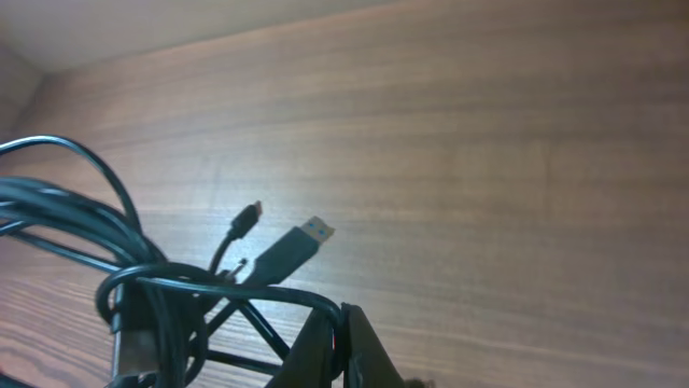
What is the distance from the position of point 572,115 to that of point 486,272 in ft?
0.682

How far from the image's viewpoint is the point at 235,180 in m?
0.518

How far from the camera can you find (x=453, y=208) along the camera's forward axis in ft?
1.285

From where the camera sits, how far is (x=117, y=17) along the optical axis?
702 mm

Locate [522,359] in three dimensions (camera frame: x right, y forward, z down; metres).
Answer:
(0.164, 0.311, 0.149)

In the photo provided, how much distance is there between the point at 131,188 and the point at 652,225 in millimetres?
700

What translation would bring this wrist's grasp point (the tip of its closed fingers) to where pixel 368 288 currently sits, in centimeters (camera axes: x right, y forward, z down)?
(3.1, 29.0, 7.0)

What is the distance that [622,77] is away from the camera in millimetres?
393

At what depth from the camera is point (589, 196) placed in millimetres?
351

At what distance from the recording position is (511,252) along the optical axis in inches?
13.88

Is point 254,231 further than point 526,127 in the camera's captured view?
Yes

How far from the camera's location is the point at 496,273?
349 millimetres

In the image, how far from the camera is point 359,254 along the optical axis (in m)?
0.405

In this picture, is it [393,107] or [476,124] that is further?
[393,107]

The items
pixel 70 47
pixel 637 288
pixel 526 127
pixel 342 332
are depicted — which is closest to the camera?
pixel 342 332

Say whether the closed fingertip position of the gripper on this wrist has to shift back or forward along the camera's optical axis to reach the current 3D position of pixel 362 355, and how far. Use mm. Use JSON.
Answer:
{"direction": "back", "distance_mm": 30}

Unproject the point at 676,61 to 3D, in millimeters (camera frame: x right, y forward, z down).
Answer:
(369, 381, -144)

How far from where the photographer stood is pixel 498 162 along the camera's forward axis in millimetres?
398

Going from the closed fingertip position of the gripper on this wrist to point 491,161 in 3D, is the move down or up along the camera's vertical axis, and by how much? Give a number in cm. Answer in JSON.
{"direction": "up", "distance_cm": 7.2}

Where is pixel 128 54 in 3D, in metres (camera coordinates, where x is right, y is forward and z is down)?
(-0.485, 0.790, -0.317)

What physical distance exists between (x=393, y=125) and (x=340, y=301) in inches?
9.28

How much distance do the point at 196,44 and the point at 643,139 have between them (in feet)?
2.469

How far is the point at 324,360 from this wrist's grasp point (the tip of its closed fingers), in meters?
0.030

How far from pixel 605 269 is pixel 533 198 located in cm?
9.1

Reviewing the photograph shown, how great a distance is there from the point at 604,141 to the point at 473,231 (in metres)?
0.169

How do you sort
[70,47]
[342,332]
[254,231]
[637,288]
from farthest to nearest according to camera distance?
1. [70,47]
2. [254,231]
3. [637,288]
4. [342,332]

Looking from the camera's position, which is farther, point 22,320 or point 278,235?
point 22,320
